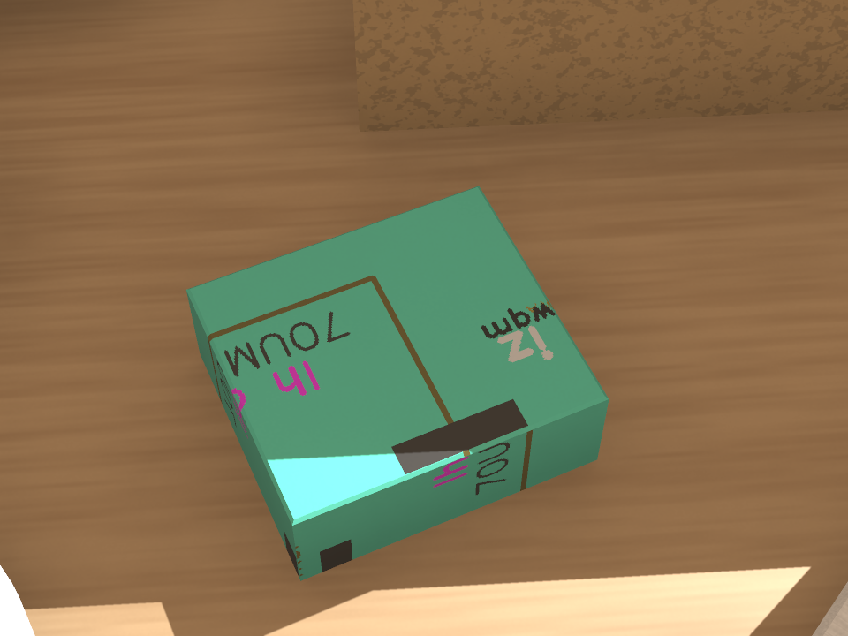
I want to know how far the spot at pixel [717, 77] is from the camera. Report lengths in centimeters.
About 42.3 centimetres
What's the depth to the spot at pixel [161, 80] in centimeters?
About 44.3 centimetres
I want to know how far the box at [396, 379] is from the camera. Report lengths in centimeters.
About 35.1 centimetres
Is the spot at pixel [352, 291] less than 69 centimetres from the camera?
Yes
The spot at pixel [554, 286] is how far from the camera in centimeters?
About 40.2 centimetres
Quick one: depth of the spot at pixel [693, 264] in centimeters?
About 40.6 centimetres
